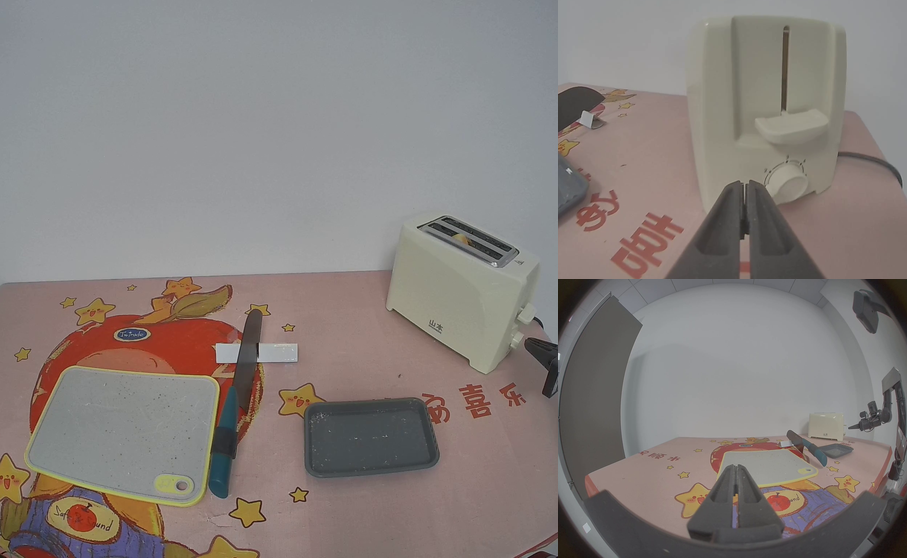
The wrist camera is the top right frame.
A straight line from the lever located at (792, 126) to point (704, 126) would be 2in long.
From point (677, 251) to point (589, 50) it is 31in.
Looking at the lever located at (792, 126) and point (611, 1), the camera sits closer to the lever located at (792, 126).
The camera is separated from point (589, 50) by 22in.
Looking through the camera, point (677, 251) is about 5in away.
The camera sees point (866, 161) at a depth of 8in.
